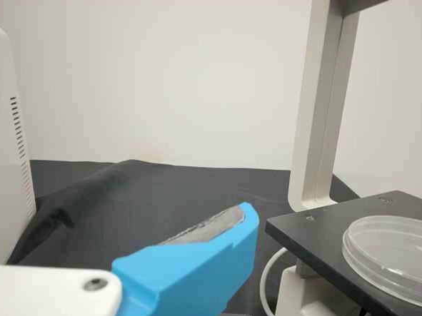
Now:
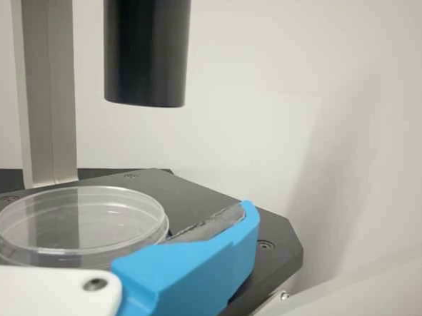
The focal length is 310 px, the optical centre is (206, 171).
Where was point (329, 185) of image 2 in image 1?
out of view
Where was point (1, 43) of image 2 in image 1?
[209, 70]
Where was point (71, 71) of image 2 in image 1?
[342, 109]
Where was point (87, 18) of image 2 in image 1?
[283, 48]
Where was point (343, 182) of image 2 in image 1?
out of view
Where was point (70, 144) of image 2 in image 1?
[328, 170]
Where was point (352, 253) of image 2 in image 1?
out of view
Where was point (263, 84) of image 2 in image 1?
out of view
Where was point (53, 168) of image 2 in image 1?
[314, 189]
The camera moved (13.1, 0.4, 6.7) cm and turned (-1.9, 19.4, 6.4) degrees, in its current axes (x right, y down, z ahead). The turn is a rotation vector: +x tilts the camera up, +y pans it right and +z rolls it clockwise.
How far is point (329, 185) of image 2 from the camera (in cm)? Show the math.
Same point in image 1: out of view, so can't triangulate
Estimated depth ~ 41.4 cm
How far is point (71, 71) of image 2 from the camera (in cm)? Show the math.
Same point in image 1: (342, 109)
Lens distortion: small
Corrected for the turn = (342, 109) rotated by (1.9, -19.4, -6.4) degrees = (222, 95)
Disparity in x = 222 - 71 = 151 px
Pixels from centre = 222 - 206 = 16 px
Depth = (focal length * move right - pixels from centre * move ahead) / disparity = (310 * 13.1 - 16 * 6.7) / 151 = (4061 - 107.2) / 151 = 3953.8 / 151 = 26.2 cm
